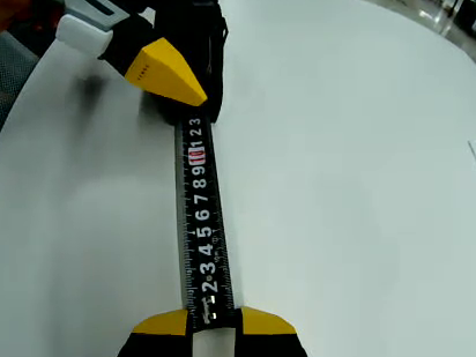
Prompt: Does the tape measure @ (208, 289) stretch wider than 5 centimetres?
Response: No

